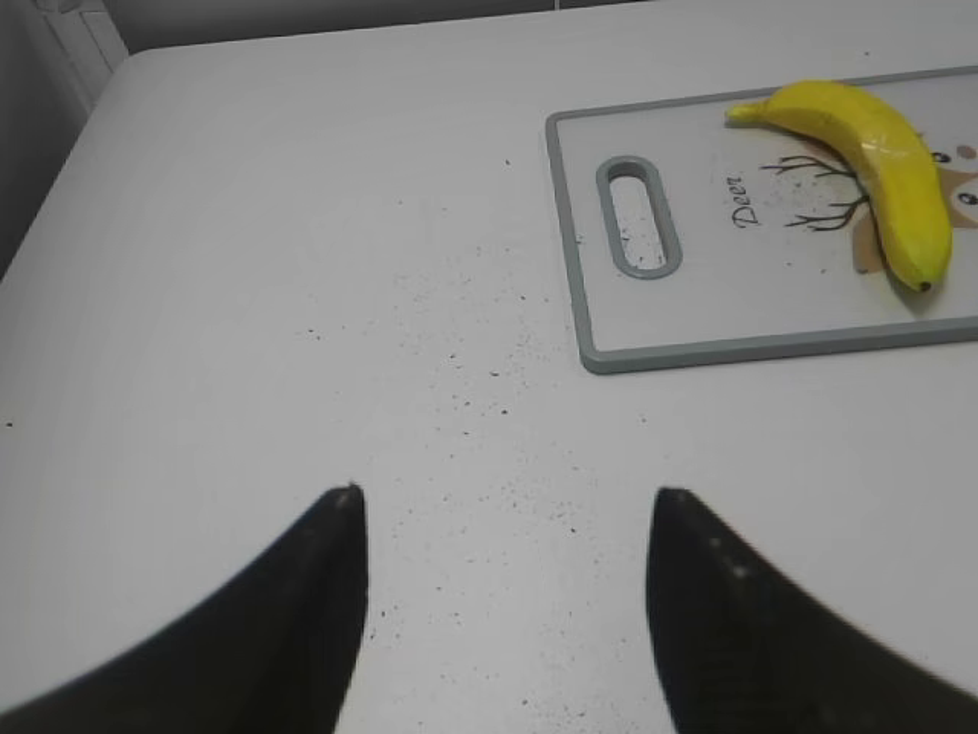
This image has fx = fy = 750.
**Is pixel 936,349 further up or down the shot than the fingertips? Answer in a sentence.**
Pixel 936,349 is further up in the shot.

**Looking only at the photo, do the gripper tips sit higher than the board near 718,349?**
No.

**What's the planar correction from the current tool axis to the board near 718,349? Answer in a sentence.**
The in-plane displacement from the gripper axis to the board near 718,349 amounts to 0.115 m to the right and 0.068 m down.

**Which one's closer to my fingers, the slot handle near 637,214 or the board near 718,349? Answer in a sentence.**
From the fingertips, the nearer of the slot handle near 637,214 and the board near 718,349 is the board.

